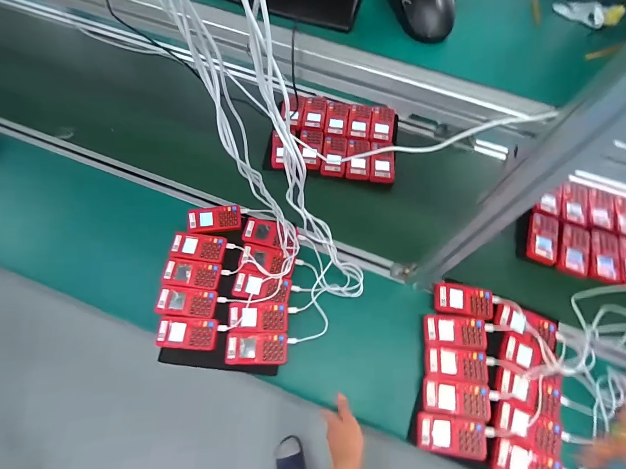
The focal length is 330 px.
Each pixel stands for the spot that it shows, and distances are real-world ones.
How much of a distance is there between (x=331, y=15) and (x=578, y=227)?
771 mm

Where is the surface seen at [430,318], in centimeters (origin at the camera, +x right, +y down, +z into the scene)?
(24.9, 18.0, 69.3)

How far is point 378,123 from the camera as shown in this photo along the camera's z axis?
2.953 feet

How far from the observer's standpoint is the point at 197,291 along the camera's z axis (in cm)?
69.9

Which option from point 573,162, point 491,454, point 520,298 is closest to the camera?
point 573,162

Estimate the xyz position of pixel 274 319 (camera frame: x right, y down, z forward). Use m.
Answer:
(-0.082, 0.177, 0.677)

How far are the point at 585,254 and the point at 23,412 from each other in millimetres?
1911

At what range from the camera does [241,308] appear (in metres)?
0.679

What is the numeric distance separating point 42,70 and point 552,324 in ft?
5.539

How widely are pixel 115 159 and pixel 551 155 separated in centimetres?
88.7

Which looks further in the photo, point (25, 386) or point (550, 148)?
point (25, 386)

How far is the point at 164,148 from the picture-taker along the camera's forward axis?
2.947 ft

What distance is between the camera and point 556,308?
27.90 inches

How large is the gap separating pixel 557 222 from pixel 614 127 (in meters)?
0.639

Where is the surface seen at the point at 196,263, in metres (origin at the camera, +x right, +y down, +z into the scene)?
(-0.262, 0.065, 0.725)

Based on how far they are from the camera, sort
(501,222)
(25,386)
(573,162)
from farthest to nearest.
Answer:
(25,386) > (501,222) > (573,162)

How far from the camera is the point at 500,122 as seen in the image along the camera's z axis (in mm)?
359

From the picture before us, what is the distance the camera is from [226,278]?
0.728m

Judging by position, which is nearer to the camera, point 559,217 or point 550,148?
point 550,148

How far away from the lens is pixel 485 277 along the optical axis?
2.597ft

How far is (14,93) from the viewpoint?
1032 mm

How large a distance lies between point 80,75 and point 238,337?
108.2 cm

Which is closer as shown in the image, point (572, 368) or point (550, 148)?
point (550, 148)
